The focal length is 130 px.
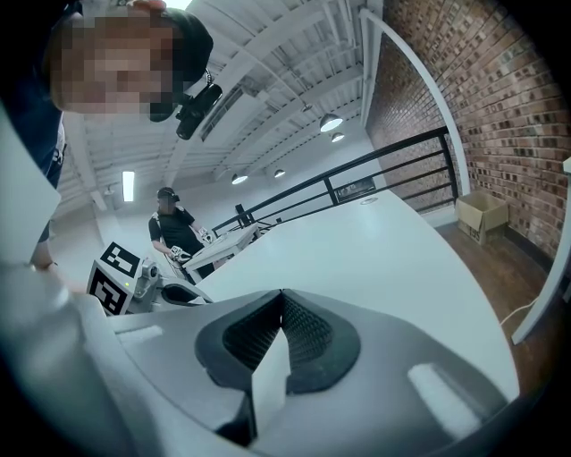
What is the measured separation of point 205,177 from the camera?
4294mm

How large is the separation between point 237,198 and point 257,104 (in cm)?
387.3

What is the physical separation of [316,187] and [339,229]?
18.530 feet

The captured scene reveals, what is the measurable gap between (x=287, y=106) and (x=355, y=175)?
4.04 m

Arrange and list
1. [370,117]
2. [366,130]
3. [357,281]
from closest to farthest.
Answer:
1. [357,281]
2. [370,117]
3. [366,130]

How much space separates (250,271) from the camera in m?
0.33

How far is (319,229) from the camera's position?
406 mm

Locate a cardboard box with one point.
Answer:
[482, 214]

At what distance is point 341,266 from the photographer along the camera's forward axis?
19.3 cm

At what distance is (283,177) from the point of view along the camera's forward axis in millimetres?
6250

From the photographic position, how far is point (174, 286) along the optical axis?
0.17 m

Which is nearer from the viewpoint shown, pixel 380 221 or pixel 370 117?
pixel 380 221

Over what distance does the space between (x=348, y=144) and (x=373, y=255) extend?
637.0cm

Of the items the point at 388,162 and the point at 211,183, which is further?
the point at 211,183

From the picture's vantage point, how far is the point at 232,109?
1.70 m

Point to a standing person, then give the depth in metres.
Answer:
(174, 232), 1.164 metres

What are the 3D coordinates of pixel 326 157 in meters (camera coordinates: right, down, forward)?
(1.796, -3.072, 5.365)

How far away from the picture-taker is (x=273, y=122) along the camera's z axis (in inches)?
110.13

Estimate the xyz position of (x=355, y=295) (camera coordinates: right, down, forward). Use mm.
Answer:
(77, 74, 132)
